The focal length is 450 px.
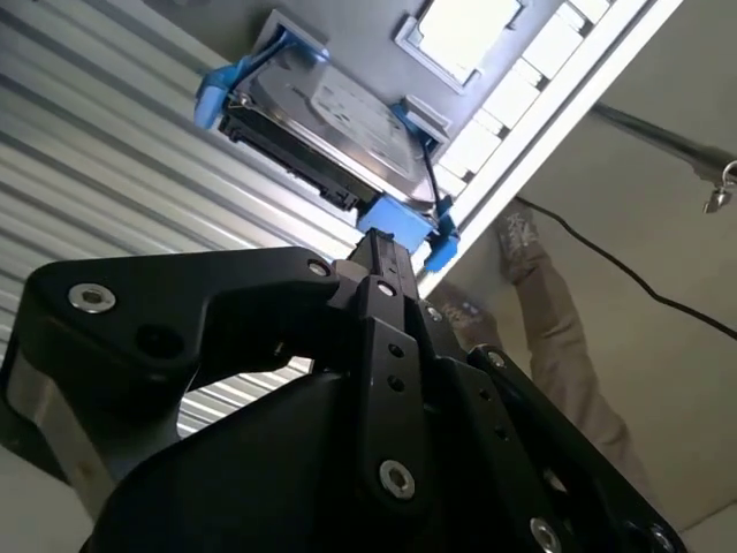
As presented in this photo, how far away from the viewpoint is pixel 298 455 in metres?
0.067

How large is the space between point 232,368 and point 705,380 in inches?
76.95

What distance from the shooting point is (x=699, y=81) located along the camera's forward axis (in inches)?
42.25

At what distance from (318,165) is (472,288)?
1.227 meters

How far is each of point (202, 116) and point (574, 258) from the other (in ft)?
4.324

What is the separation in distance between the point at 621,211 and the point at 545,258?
29.5cm

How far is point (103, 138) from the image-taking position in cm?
32.4

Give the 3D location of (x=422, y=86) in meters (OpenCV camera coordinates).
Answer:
(0.035, -0.129, 0.302)

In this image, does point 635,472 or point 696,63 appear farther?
point 696,63

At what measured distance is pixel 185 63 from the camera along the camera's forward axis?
298 millimetres

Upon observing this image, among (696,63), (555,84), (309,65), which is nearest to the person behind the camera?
(309,65)

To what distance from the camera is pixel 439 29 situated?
27.3 centimetres

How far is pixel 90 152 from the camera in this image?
32.9 cm

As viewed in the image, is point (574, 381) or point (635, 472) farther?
point (574, 381)

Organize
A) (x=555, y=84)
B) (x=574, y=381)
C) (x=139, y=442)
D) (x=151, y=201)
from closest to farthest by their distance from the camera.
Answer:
(x=139, y=442)
(x=555, y=84)
(x=151, y=201)
(x=574, y=381)

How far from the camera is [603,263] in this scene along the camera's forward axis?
1.318 metres

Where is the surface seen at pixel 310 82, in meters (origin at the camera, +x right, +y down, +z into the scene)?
(-0.029, -0.099, 0.226)

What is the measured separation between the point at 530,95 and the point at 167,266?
0.302m

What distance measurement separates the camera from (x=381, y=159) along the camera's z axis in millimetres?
206

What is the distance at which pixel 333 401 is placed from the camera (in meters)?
0.080

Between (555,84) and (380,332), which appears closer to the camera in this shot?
(380,332)

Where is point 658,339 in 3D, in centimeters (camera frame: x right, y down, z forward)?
(94.7, 19.3, 147.7)

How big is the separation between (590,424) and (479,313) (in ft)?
1.884
